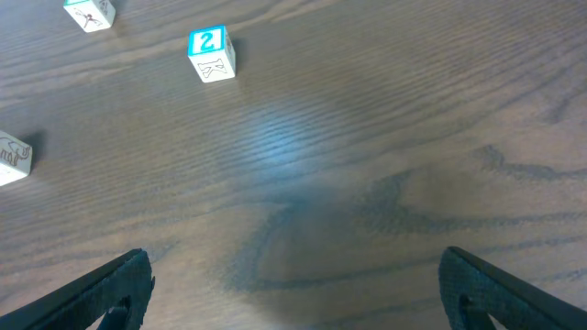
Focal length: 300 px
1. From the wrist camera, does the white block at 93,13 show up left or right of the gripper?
left
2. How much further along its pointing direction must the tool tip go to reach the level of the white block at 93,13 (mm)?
257
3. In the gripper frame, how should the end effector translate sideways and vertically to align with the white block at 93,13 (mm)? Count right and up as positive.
-199, 86
